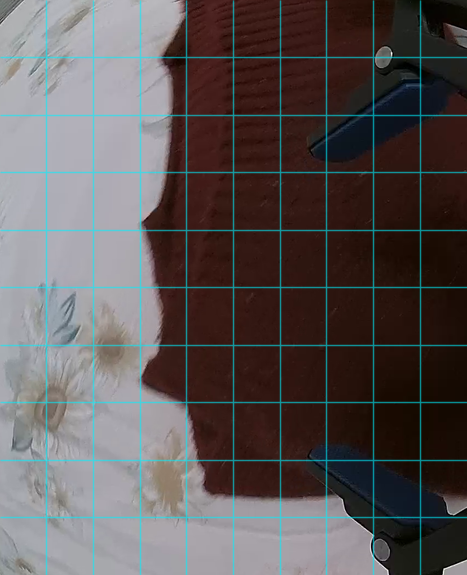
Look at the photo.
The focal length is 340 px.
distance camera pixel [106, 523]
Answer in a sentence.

It's 9.9 inches away.

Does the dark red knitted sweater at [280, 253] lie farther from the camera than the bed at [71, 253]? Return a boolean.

False

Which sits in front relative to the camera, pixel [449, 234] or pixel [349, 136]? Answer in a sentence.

Pixel [349, 136] is nearer the lens.

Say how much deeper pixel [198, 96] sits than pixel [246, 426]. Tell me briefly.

By about 1.8 inches.

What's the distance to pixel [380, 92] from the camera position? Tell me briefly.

Depth: 2.8 inches.

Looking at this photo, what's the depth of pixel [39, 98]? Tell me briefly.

About 14.4 inches.

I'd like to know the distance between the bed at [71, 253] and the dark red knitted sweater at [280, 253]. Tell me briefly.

About 8.2 inches, straight-line.

